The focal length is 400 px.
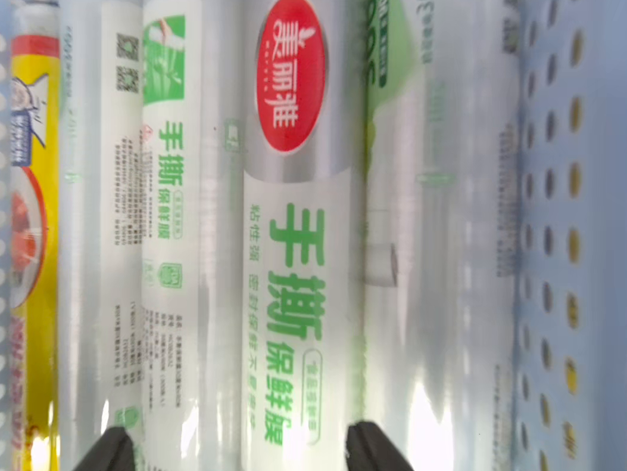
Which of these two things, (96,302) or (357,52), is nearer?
(357,52)

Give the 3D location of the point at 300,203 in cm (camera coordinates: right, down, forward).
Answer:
(-0.6, -1.1, 15.0)

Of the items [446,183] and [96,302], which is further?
[96,302]

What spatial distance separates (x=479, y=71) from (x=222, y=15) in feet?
0.324

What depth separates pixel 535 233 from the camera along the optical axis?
0.456ft

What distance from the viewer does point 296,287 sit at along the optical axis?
0.152 meters

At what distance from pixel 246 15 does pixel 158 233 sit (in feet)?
0.298

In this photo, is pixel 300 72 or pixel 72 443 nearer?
pixel 300 72

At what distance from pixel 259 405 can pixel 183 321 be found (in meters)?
0.044

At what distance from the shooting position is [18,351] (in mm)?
191

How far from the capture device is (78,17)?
0.540 feet

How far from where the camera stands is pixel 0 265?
0.194 meters

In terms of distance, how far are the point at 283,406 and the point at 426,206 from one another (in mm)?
86

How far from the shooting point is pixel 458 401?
145 mm

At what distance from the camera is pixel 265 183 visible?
151 millimetres

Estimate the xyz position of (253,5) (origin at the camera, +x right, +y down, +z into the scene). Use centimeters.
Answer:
(-2.4, -8.4, 15.3)

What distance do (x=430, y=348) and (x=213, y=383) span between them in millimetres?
84

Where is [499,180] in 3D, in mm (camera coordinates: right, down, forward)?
(58, -17, 143)

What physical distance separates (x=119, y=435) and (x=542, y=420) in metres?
0.120

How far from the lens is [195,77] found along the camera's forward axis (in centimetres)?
15.9

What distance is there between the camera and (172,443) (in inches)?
6.45
